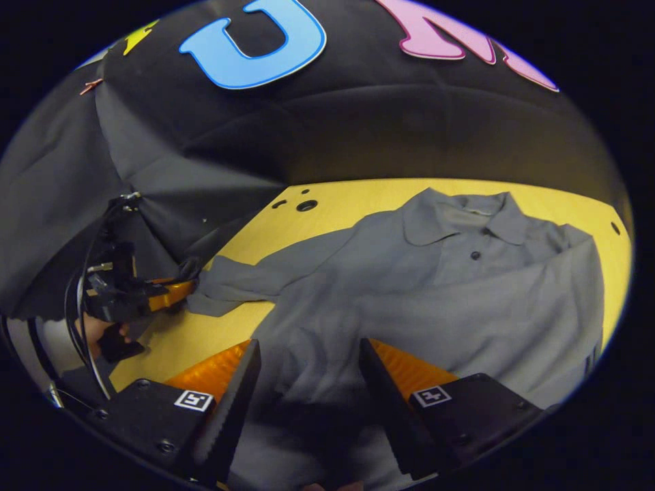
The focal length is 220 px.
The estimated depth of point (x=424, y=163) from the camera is 16 inches.
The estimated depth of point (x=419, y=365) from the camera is 4 inches.
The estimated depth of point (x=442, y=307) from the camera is 8 inches.
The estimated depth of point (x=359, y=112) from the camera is 14 inches.
